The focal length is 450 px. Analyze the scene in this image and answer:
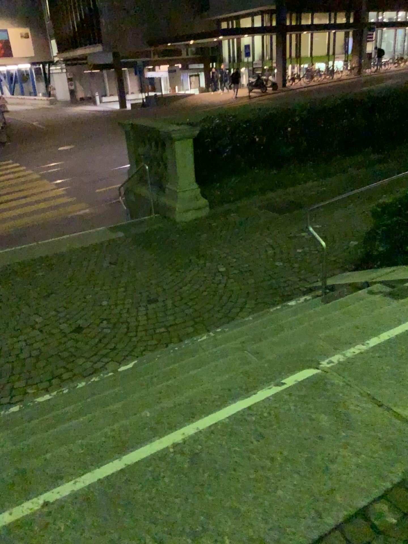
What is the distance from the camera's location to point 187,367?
10.0 feet

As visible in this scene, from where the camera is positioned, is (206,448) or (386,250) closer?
(206,448)

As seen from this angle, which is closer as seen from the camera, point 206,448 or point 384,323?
point 206,448

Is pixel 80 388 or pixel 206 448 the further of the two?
pixel 80 388

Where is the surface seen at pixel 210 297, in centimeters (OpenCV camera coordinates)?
(8, 33, 481)

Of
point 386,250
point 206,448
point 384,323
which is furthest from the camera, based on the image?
point 386,250

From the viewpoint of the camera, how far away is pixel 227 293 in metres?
4.85

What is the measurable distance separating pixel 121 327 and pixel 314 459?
2938mm

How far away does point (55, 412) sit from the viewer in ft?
9.28

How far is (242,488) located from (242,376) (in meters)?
0.93

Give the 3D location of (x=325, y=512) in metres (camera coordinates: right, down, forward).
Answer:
(0.41, 0.83, 1.52)

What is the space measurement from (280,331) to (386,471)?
160cm

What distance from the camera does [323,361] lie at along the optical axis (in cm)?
239

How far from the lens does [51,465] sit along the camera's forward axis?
203 cm

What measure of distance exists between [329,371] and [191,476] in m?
0.90

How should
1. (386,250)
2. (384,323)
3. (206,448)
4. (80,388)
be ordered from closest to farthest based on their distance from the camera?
(206,448) → (384,323) → (80,388) → (386,250)

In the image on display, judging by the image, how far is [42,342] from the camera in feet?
14.0

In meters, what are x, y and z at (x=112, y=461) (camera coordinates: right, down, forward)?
(-0.37, 0.79, 1.83)

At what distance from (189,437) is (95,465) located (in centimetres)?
40

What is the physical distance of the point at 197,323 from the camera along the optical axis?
434 cm

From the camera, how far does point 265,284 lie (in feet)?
16.1

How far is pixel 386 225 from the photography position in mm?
4777

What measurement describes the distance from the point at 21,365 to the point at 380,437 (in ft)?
10.3
